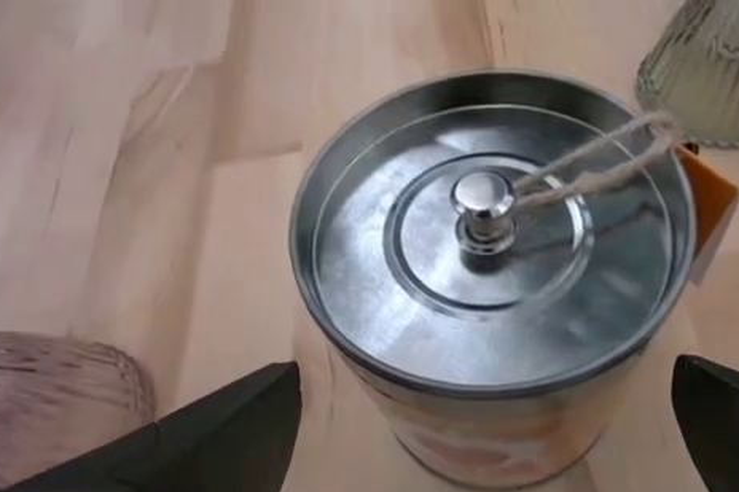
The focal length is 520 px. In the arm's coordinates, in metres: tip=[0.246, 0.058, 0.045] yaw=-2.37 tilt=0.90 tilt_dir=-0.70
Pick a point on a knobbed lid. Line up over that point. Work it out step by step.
Knobbed lid: at (484, 203)
Going straight down, the gripper lands at: (492, 378)
Error right in the image ≈ 0.000 m
Error up in the image ≈ 0.022 m
Image right, in the arm's axes = (cos(yaw), sin(yaw)) = (cos(-2.37), sin(-2.37)) = (-0.717, -0.697)
Image up, in the arm's axes = (-sin(yaw), cos(yaw)) = (0.697, -0.717)
Move = error right × image right + error up × image up = 0.000 × (-0.717, -0.697) + 0.022 × (0.697, -0.717) = (0.015, -0.016) m
Goal = tip + move = (0.246, 0.058) + (0.015, -0.016) = (0.261, 0.042) m
Length of the move = √(0.015² + (-0.016)²) = 0.022 m
Already lined up (within 0.02 m)? 0.022 ≥ 0.02, so no
